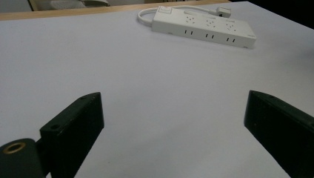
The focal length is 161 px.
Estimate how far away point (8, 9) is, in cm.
108.7
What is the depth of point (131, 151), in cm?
15.9
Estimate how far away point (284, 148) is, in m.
0.071
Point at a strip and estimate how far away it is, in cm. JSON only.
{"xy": [206, 28], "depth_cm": 32.8}
